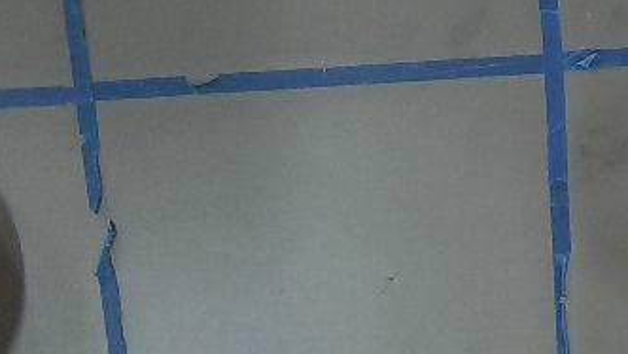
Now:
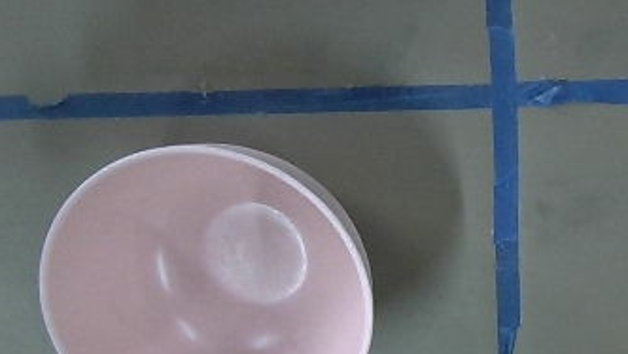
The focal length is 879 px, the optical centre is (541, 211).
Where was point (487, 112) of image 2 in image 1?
[540, 76]
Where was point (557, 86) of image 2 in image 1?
[593, 53]
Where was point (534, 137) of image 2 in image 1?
[577, 94]
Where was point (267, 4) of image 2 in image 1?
out of view
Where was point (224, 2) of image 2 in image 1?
out of view
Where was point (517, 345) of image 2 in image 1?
[568, 269]
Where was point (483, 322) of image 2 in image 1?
[540, 251]
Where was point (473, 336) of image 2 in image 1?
[533, 262]
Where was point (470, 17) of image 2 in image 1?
[526, 3]
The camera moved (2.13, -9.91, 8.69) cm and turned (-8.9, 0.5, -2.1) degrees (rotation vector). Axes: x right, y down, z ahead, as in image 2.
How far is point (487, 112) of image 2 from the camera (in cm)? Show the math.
Match in image 1: (540, 76)
Lens distortion: small
Corrected for the turn = (540, 76) rotated by (8.9, -0.5, 2.1) degrees = (540, -68)
Parallax in y = -68 − 112 = -180 px
Pixels from centre = -68 − 211 = -279 px
Depth = (focal length × move down − pixels from centre × move ahead) / parallax = (879 × (-9.91) − (-279) × 8.69) / (-180) = (-8710.89 − (-2424.51)) / (-180) = -6286.38 / (-180) = 34.9 cm
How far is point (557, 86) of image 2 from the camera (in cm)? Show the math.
Match in image 1: (593, 53)
Lens distortion: small
Corrected for the turn = (593, 53) rotated by (8.9, -0.5, 2.1) degrees = (596, -91)
Parallax in y = -91 − 86 = -177 px
Pixels from centre = -91 − 211 = -302 px
Depth = (focal length × move down − pixels from centre × move ahead) / parallax = (879 × (-9.91) − (-302) × 8.69) / (-177) = (-8710.89 − (-2624.38)) / (-177) = -6086.51 / (-177) = 34.4 cm
